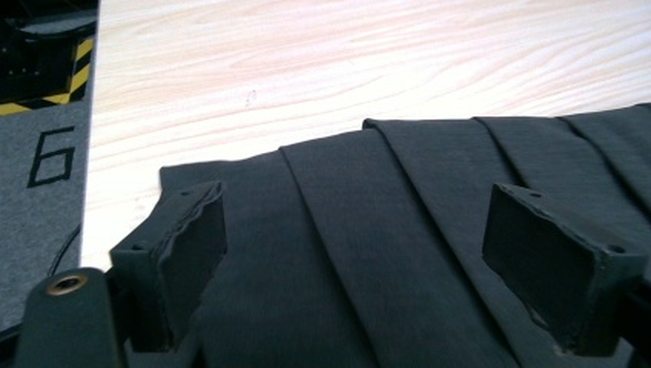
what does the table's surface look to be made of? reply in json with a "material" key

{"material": "wood or wood-look laminate"}

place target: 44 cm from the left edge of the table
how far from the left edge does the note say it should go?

44 cm

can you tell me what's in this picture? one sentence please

a dark, pleated piece of fabric lies on a light wood-grain table between the two black jaws of a gripper, with a grey floor off to the left.

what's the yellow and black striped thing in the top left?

looks like hazard tape

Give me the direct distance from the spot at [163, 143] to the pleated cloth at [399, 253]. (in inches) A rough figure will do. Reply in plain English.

The straight-line distance between the spot at [163, 143] and the pleated cloth at [399, 253] is 6 inches.

